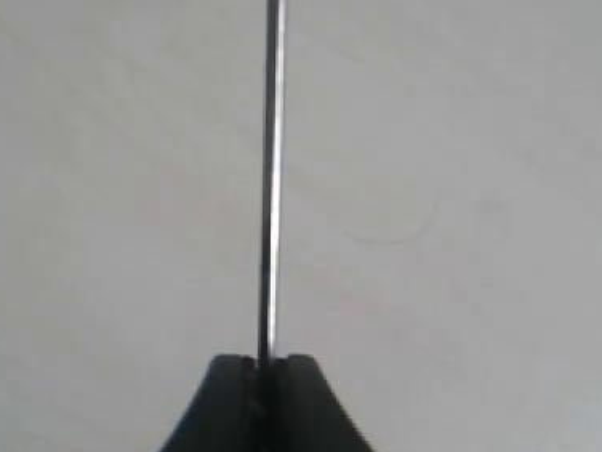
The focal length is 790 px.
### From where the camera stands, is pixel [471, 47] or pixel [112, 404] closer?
Pixel [112, 404].

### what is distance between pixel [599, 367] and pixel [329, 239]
13.5 centimetres.

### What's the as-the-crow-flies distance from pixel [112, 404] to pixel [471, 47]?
22.0 centimetres.

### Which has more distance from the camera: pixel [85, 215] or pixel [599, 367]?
Pixel [599, 367].

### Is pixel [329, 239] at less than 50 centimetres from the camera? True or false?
True.

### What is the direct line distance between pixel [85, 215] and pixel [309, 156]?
9.7 centimetres.

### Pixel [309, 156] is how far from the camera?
33.7 centimetres.

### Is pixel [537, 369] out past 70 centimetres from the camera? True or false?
False.

